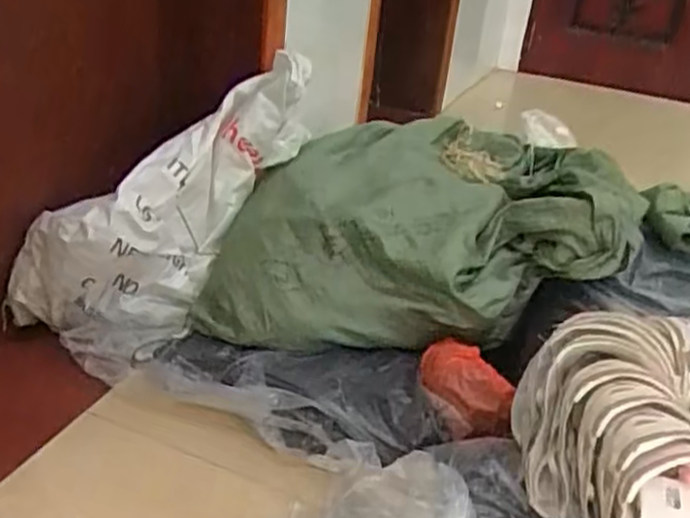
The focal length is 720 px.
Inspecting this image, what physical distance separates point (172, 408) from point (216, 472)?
0.177 m

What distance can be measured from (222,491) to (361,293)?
38.2 centimetres

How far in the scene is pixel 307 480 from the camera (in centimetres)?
102.4

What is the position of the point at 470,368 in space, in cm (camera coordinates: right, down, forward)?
(18.7, 16.3, 107.6)

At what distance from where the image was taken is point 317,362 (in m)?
1.140

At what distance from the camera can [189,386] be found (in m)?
1.221

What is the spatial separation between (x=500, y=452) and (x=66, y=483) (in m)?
0.639

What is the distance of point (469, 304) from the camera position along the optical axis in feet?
3.837

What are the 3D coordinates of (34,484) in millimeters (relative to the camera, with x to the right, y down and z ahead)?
(-458, 332, 1060)

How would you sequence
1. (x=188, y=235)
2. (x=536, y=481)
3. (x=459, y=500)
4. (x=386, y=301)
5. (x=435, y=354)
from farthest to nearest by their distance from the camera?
(x=188, y=235), (x=386, y=301), (x=435, y=354), (x=536, y=481), (x=459, y=500)

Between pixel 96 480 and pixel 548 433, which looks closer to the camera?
pixel 548 433

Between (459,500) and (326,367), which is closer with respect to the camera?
(459,500)

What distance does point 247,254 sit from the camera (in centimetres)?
129.3

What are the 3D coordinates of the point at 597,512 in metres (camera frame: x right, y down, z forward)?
(0.266, 0.267, 0.762)

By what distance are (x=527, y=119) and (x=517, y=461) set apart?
38.69 inches

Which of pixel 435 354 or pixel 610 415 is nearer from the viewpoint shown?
pixel 610 415

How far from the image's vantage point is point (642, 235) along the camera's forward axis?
130.5 cm

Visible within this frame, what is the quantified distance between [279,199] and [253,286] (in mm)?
161

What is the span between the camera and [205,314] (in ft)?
4.228

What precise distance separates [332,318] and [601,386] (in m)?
0.484

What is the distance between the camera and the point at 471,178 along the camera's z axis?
4.619 ft

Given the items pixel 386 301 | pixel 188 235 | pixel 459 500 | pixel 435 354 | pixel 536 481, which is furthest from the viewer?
pixel 188 235

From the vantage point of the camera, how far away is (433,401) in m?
1.056
